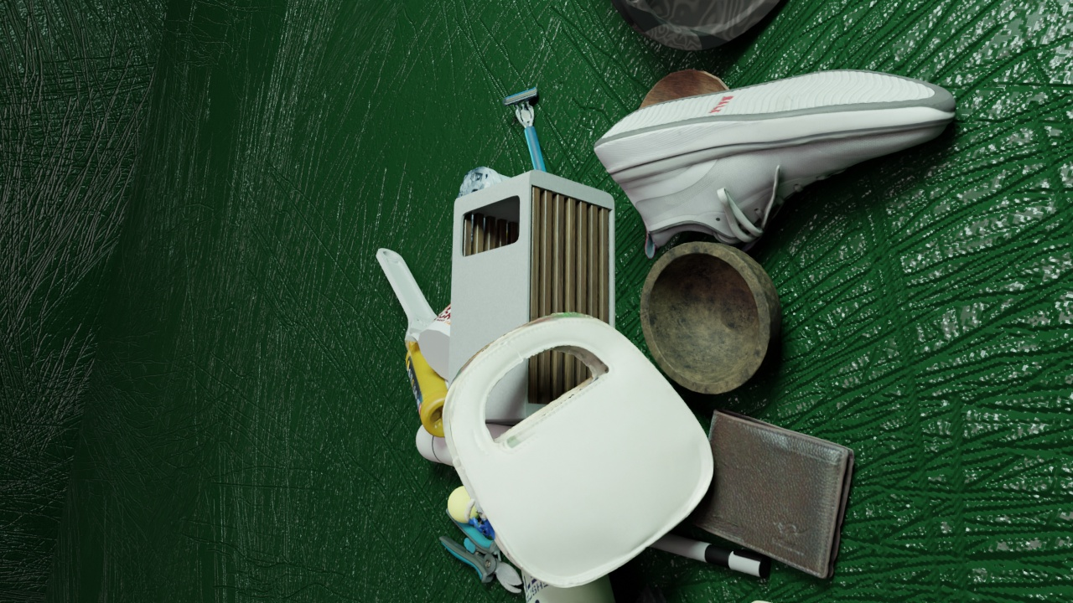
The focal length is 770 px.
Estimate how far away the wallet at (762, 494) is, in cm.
59.1
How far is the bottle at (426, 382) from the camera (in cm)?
89.2
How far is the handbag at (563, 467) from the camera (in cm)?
63.4
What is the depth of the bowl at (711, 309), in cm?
62.4
